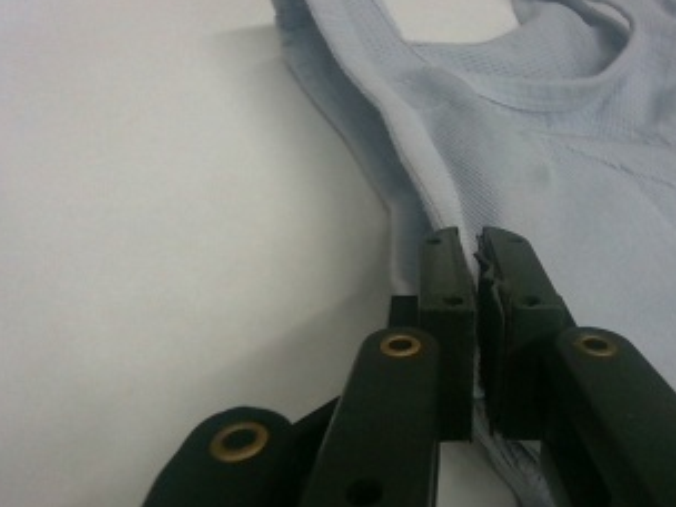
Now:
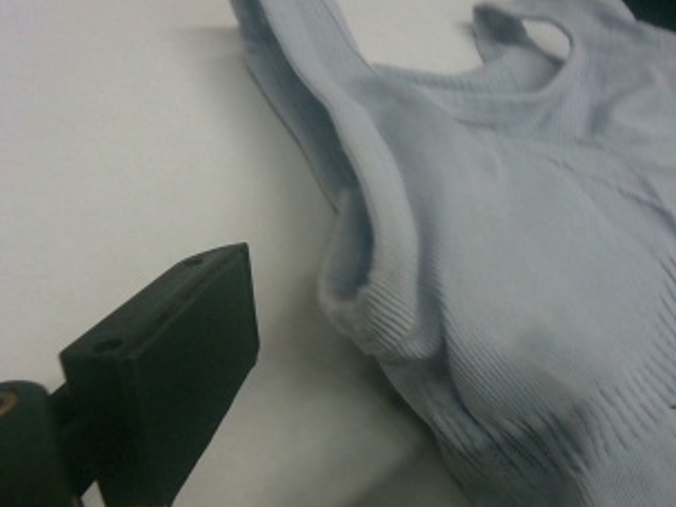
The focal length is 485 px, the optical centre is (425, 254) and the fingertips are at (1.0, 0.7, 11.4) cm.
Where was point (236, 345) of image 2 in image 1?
[388, 282]
